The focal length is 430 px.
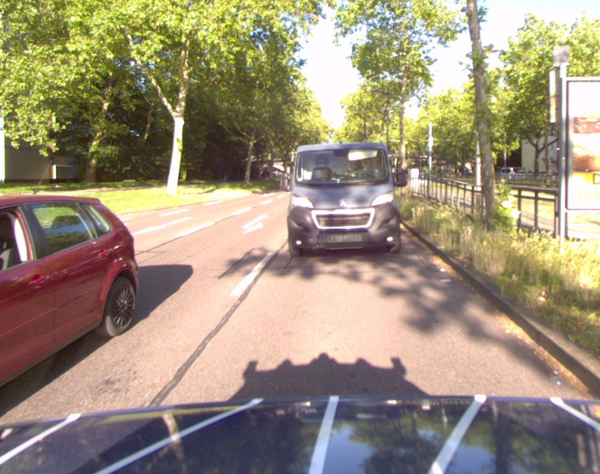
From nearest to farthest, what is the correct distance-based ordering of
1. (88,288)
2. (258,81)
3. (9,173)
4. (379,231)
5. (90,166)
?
1. (88,288)
2. (379,231)
3. (258,81)
4. (90,166)
5. (9,173)

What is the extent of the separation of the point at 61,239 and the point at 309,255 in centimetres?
398

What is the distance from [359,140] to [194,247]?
58588 mm

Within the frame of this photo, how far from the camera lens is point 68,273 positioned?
3835 millimetres

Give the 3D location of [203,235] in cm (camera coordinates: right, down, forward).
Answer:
(-271, -10, 1279)

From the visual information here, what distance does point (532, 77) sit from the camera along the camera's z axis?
1119 inches

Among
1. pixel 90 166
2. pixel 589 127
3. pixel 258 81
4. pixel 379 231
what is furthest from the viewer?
pixel 90 166

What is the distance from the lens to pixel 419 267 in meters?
7.31

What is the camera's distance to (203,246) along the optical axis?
10887mm

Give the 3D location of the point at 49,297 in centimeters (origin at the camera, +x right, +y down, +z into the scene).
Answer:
(-189, 43, 357)

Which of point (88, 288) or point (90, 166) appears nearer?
point (88, 288)

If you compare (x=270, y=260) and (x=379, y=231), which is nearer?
(x=379, y=231)

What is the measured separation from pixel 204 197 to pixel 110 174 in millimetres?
17268

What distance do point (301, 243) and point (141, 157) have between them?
3735cm

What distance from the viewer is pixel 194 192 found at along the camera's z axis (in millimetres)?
31607

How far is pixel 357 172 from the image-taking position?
31.0 ft

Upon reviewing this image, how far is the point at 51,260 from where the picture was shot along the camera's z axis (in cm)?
406

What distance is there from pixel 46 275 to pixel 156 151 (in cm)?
4344

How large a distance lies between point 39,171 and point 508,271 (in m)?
48.4

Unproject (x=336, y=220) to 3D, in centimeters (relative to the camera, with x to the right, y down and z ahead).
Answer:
(63, -30, 723)

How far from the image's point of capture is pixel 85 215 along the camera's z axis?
176 inches

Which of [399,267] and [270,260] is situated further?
[270,260]

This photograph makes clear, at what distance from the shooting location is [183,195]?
86.0 ft
